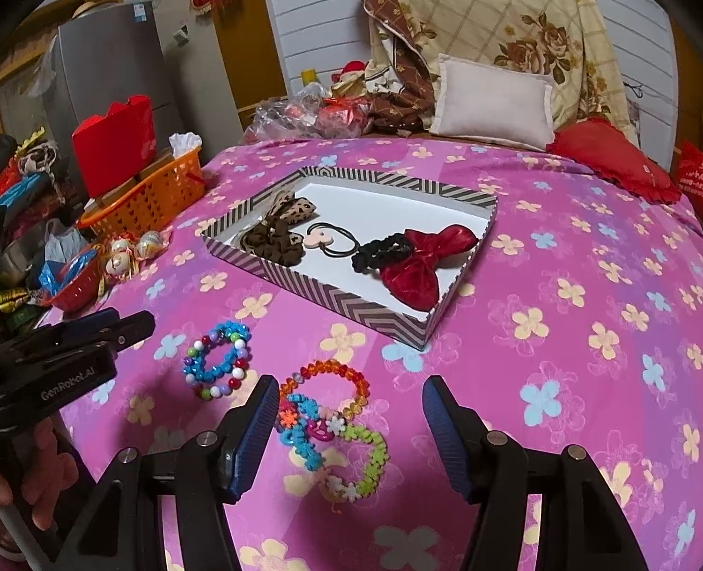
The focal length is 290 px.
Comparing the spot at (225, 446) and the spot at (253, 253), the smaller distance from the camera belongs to the spot at (225, 446).
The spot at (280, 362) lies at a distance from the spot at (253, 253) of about 15.4cm.
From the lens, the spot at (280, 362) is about 23.3cm away.
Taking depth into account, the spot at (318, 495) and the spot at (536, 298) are 25.4cm apart.
